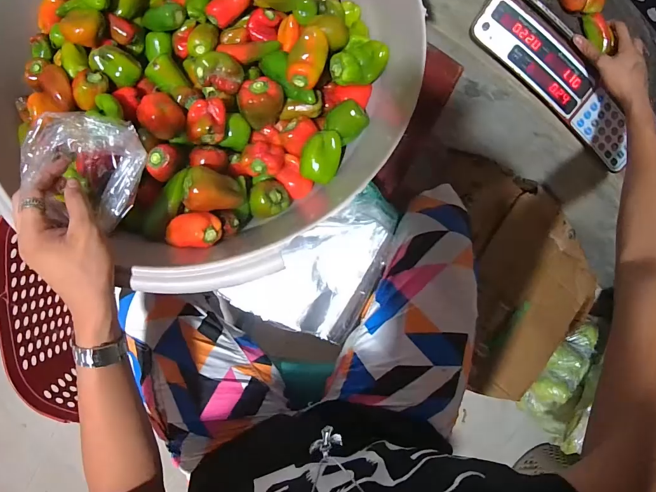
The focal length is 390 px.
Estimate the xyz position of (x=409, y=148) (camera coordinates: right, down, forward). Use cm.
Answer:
(12.3, -14.1, 56.5)

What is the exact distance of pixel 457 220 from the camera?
1.726 feet

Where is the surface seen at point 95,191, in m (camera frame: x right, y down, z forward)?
(-0.219, -0.049, 0.323)

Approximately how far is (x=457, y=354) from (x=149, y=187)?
44.1 cm

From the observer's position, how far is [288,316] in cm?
55.7

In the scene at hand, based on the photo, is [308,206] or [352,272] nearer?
[308,206]

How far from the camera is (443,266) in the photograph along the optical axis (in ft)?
1.583

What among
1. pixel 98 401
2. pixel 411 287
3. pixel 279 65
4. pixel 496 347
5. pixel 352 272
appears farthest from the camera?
pixel 496 347

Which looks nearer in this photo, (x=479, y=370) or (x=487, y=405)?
(x=479, y=370)

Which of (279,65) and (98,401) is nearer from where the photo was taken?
(98,401)

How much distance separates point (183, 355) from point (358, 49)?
1.470ft

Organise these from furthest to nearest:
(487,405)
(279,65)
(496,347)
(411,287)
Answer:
(487,405) > (496,347) > (411,287) > (279,65)

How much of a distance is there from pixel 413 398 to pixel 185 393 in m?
0.289

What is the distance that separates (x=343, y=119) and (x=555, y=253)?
0.652m

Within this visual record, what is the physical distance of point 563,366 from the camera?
80.6cm

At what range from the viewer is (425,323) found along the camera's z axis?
1.583 feet

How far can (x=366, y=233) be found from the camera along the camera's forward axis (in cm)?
52.8

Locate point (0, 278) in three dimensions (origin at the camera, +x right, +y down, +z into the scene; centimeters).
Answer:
(-59.6, 7.8, 53.8)

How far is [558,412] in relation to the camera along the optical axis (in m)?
0.840

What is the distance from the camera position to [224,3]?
42.0 centimetres

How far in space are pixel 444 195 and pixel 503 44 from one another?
24.2 cm

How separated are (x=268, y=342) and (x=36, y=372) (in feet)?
1.618

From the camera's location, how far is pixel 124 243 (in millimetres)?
456
